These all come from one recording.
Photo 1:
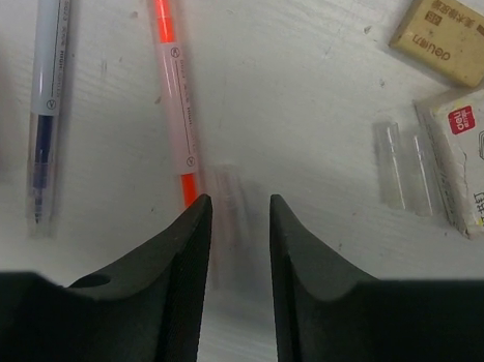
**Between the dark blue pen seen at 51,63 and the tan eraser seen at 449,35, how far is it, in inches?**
5.5

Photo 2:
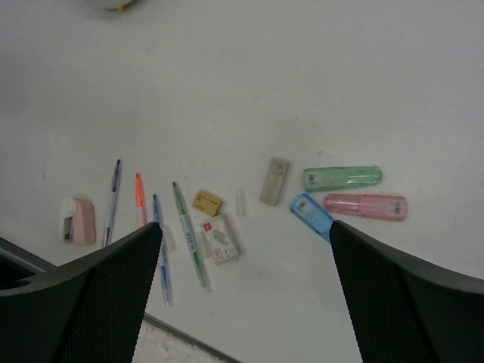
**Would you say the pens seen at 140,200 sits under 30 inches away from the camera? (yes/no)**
Yes

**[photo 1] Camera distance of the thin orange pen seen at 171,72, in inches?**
5.7

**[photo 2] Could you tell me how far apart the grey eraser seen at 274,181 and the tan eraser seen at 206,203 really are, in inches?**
3.4

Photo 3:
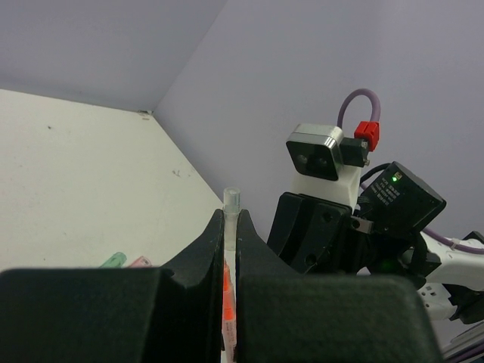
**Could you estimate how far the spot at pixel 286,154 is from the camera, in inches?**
31.6

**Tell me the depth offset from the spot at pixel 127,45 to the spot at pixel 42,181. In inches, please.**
-9.5

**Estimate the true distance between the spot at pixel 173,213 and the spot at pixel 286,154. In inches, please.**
13.3

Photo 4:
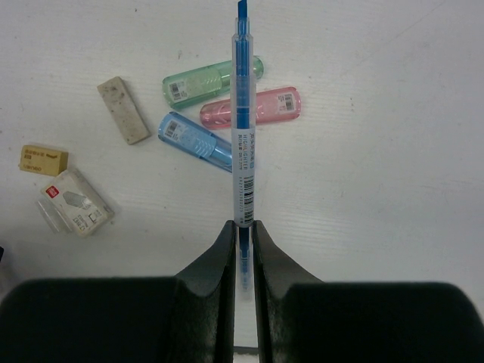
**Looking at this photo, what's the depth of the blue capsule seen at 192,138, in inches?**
9.8

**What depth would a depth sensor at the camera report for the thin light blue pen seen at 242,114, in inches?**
4.7

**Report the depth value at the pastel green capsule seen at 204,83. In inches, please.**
9.6

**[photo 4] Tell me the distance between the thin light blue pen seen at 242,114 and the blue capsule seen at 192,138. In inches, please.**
5.4

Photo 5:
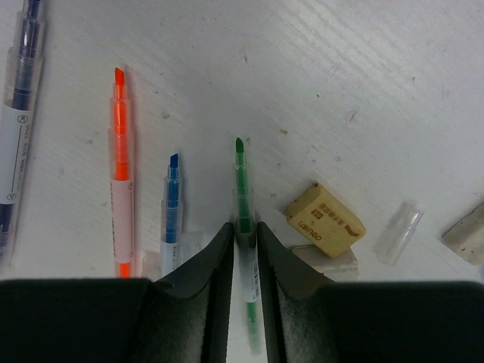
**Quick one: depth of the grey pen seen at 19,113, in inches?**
4.6

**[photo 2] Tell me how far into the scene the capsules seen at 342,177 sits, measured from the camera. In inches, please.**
12.8

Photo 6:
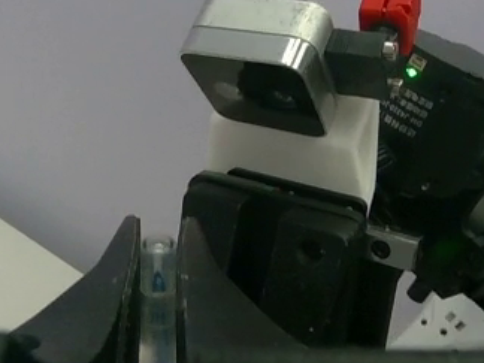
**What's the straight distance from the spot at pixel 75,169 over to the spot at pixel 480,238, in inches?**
24.9

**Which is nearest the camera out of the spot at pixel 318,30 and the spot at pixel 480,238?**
spot at pixel 318,30

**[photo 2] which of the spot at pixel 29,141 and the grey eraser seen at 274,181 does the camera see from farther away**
spot at pixel 29,141

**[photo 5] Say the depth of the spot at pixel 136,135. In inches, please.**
5.0

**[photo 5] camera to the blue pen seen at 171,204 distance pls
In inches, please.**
5.5

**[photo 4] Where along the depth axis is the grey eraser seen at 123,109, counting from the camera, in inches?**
9.7

